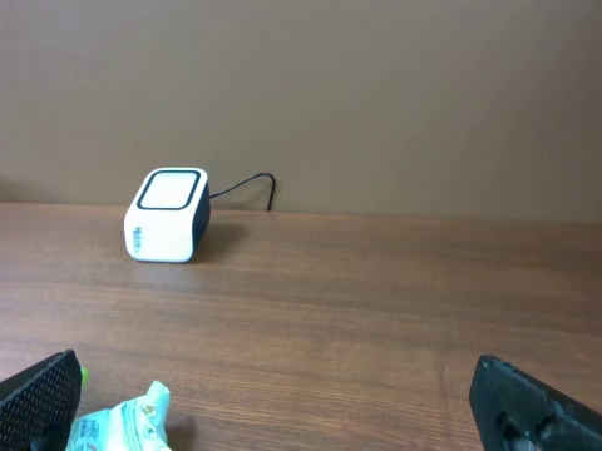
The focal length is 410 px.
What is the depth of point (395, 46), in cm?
51.7
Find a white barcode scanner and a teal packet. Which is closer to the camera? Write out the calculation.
White barcode scanner: at (167, 219), depth: about 49.2 cm
Teal packet: at (124, 426), depth: about 25.9 cm
Depths: 25.9 < 49.2
Closer: teal packet
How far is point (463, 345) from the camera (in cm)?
36.1
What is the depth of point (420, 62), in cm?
51.8
